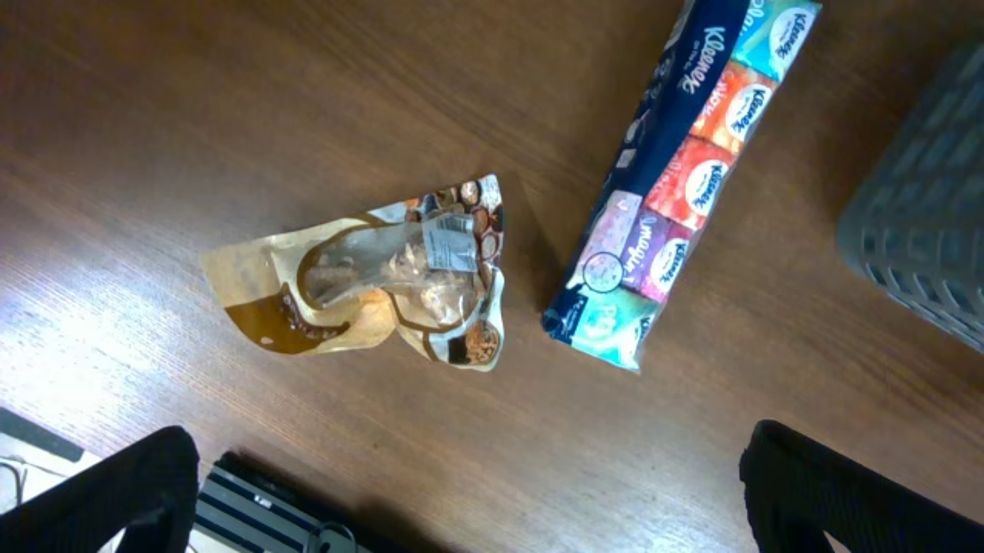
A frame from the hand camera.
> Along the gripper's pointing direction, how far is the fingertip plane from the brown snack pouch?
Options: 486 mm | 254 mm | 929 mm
254 mm
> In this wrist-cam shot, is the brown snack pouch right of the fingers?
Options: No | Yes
No
